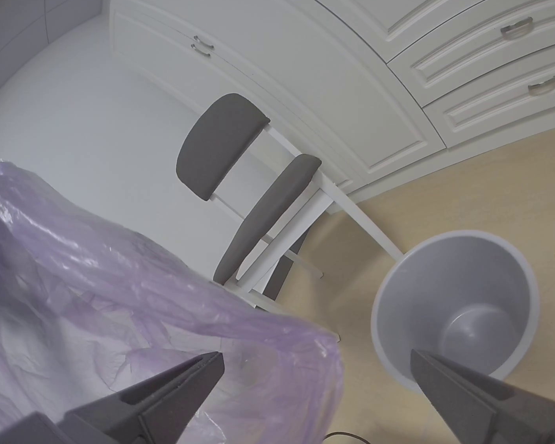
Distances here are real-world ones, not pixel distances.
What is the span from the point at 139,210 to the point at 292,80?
941mm

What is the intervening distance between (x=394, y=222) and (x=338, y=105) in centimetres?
49.9

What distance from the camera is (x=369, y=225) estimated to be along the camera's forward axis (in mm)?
423

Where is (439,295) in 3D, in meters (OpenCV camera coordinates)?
(0.304, 0.131, 0.291)

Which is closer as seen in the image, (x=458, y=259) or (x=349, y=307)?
(x=458, y=259)

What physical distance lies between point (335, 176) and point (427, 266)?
2.534 feet

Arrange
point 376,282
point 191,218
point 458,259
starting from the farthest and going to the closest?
point 191,218 → point 376,282 → point 458,259

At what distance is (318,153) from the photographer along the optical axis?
937 millimetres

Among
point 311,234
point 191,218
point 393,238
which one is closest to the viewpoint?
point 393,238

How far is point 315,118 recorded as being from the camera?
0.79 meters

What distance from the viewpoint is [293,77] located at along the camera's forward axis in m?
0.69

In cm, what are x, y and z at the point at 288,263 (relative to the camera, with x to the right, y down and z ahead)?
(7.0, 26.3, 129.7)

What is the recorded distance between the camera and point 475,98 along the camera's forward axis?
1.298ft

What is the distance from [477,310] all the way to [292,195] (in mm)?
456

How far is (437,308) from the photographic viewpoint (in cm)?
30.2

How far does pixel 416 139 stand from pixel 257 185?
0.96 m

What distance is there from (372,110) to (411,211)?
15.77 inches

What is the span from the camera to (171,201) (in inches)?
42.65

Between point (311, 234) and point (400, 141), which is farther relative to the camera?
point (311, 234)

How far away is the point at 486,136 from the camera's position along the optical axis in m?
0.45

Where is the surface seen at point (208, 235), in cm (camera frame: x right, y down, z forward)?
(-38.3, 6.7, 113.1)

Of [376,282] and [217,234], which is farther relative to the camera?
[217,234]

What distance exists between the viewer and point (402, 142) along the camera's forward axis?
66.6cm
